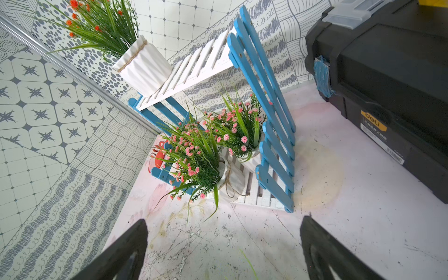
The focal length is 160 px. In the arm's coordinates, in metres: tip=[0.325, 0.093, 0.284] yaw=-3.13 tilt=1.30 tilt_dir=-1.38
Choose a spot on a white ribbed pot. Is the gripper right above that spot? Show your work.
White ribbed pot: at (142, 66)
Spot straight below the gripper: (312, 277)
Error right in the image ≈ -0.136 m
Error up in the image ≈ 0.264 m
Image right, in the arm's axes = (cos(yaw), sin(yaw)) = (cos(-3.13), sin(-3.13)) = (-1.000, -0.012)
Image up, in the arm's axes = (-sin(yaw), cos(yaw)) = (0.012, -1.000)
Move = error right · image right + error up · image up = -0.136 · (-1.000, -0.012) + 0.264 · (0.012, -1.000) = (0.139, -0.262) m
New position = tip + move = (0.325, 0.093) + (0.139, -0.262) = (0.464, -0.169) m
Distance to move = √(0.139² + (-0.262)²) = 0.297 m
Lined up (within 0.02 m)? 0.297 ≥ 0.02, so no
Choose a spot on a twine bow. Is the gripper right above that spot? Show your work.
Twine bow: at (145, 42)
Spot straight below the gripper: (312, 277)
Error right in the image ≈ -0.117 m
Error up in the image ≈ 0.296 m
Image right, in the arm's axes = (cos(yaw), sin(yaw)) = (cos(-3.13), sin(-3.13)) = (-1.000, -0.012)
Image up, in the arm's axes = (-sin(yaw), cos(yaw)) = (0.012, -1.000)
Move = error right · image right + error up · image up = -0.117 · (-1.000, -0.012) + 0.296 · (0.012, -1.000) = (0.121, -0.295) m
New position = tip + move = (0.325, 0.093) + (0.121, -0.295) = (0.446, -0.202) m
Distance to move = √(0.121² + (-0.295)²) = 0.319 m
Lined up (within 0.02 m)? 0.319 ≥ 0.02, so no
